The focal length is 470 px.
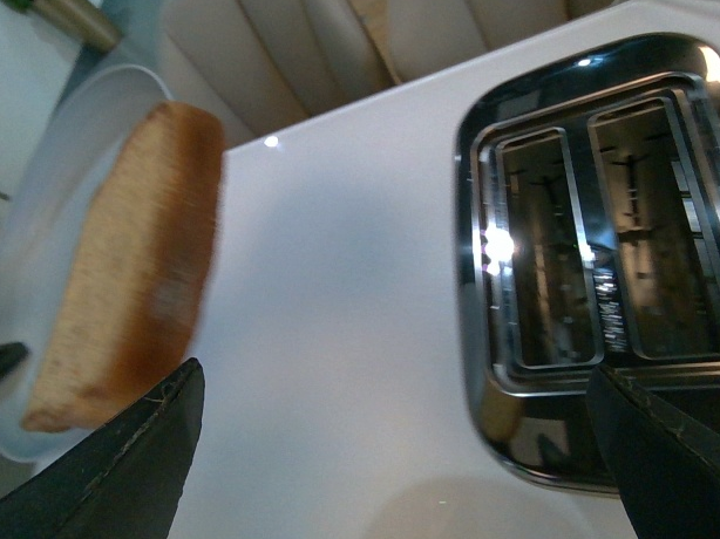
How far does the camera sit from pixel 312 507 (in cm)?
46.3

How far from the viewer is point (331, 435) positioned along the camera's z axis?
1.595ft

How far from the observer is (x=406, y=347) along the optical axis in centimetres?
48.3

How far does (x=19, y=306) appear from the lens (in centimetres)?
28.7

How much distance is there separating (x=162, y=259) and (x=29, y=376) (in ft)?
0.69

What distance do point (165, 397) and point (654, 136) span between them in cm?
30.2

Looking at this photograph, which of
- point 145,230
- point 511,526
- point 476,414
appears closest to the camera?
point 145,230

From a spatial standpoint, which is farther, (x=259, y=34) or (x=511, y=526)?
(x=259, y=34)

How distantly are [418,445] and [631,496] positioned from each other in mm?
370

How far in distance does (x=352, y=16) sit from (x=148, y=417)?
0.75 metres

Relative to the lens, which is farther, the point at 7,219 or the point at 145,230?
the point at 7,219

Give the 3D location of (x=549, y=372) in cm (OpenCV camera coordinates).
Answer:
(9.3, 5.0, 22.9)

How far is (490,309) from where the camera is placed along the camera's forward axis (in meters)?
0.26

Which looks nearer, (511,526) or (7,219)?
(7,219)

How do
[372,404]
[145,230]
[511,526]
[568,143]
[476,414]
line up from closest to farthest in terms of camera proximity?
[145,230]
[476,414]
[568,143]
[511,526]
[372,404]

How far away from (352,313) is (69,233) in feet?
1.00

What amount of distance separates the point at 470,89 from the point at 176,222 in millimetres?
541

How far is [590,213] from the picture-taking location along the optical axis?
0.824 ft

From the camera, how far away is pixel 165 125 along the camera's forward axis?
0.474 feet

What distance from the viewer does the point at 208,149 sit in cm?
14.2

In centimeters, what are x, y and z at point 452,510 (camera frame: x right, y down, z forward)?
(7.9, 20.8, 39.9)

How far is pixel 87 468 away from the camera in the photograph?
67 mm

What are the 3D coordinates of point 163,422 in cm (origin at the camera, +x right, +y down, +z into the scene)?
(-3.4, 2.7, 8.0)
